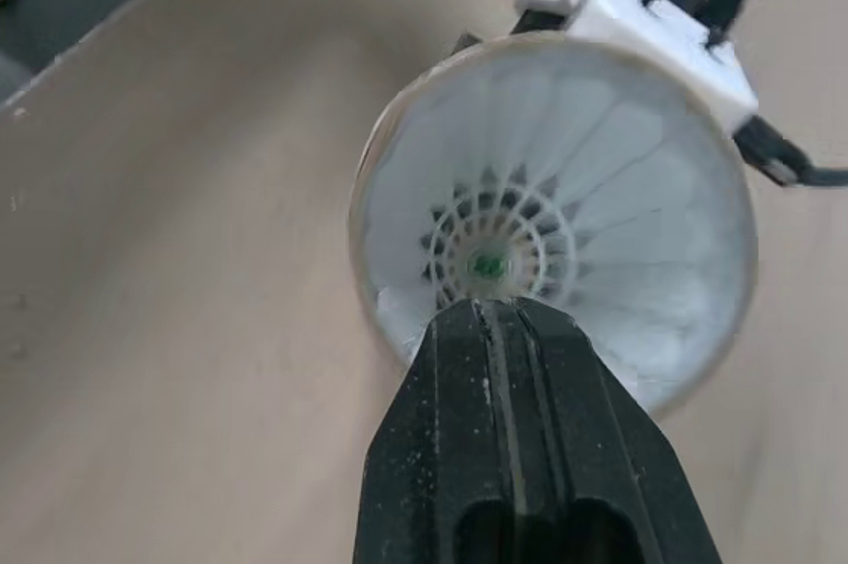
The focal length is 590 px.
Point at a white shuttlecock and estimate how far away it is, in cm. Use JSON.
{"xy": [545, 169], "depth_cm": 13.0}
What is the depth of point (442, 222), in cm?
13.4
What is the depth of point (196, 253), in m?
0.200
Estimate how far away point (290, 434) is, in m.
0.193
